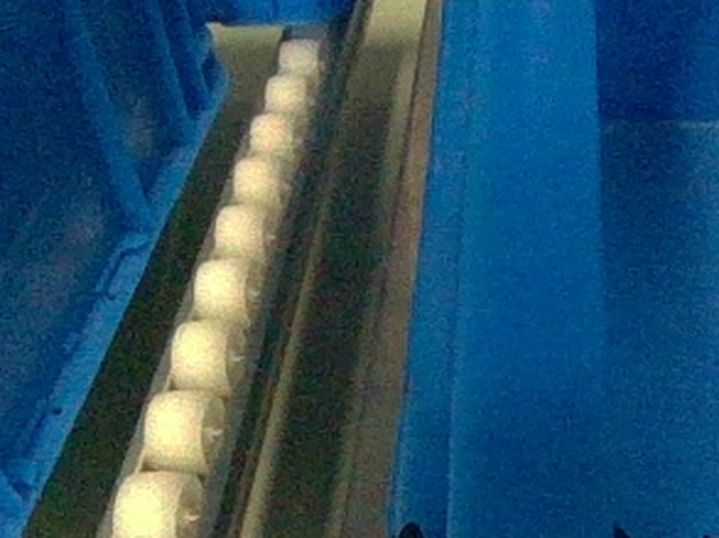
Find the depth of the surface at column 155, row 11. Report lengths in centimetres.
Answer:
42.3cm
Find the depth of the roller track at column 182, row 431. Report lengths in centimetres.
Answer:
34.9cm
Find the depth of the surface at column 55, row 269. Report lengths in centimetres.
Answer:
35.3cm
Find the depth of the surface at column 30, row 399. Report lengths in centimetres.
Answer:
33.1cm
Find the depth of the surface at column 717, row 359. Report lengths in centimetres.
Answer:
27.5cm
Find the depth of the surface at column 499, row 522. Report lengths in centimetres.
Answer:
8.6cm
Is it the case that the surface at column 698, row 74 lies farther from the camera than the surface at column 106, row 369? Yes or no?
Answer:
no
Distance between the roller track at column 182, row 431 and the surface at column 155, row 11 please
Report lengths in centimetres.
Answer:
18.0cm
